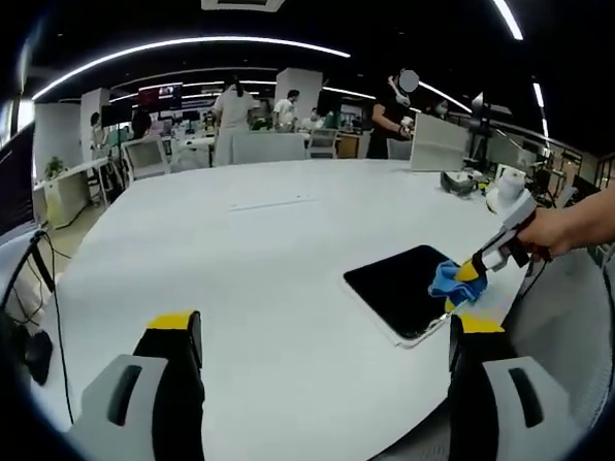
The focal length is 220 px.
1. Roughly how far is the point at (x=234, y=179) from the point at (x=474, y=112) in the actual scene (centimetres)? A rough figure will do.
The distance of the point at (x=234, y=179) from the point at (x=474, y=112) is about 257 cm.
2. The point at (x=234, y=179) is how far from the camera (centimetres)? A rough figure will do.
In this image, the depth of the point at (x=234, y=179) is roughly 98 cm.
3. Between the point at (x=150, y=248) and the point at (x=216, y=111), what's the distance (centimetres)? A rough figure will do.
The distance separating the point at (x=150, y=248) and the point at (x=216, y=111) is roughly 251 cm.
